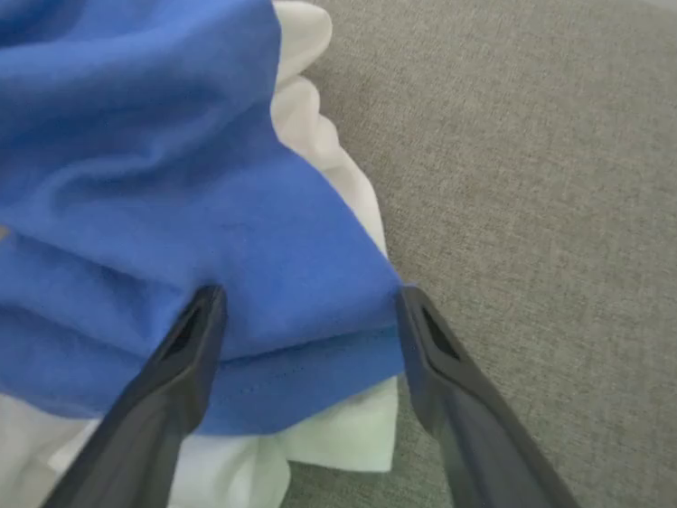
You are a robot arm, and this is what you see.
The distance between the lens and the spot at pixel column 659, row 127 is 212 millimetres.
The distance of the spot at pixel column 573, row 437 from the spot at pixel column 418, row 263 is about 75 millimetres.
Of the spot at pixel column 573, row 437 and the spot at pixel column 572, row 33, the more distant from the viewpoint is the spot at pixel column 572, row 33.
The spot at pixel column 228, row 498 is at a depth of 114 millimetres.
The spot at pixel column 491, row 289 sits 169 millimetres from the camera.
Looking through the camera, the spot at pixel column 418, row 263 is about 171 millimetres away.
